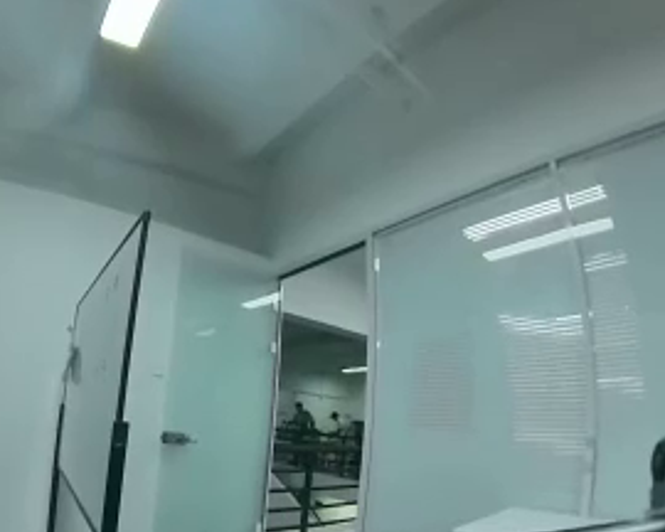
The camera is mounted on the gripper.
So is the dark-framed whiteboard further from the camera than 0.4 m, would you say? Return JSON. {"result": true}
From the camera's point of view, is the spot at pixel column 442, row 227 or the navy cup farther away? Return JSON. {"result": null}
